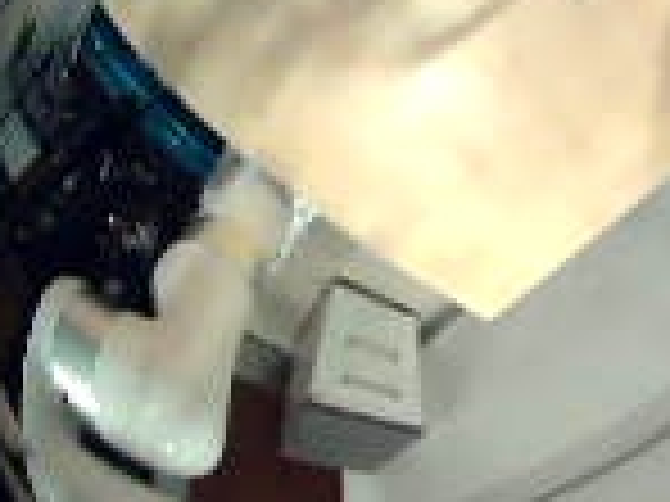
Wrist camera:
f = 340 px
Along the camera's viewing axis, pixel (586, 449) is 23.5 inches out.
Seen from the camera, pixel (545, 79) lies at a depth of 10.4 inches.
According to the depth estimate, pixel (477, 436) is 37.9 inches from the camera.
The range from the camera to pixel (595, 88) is 9.8 inches.
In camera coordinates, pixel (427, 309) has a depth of 57.0 inches.
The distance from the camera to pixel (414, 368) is 49.7 inches.
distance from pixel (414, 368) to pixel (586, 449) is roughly 28.2 inches
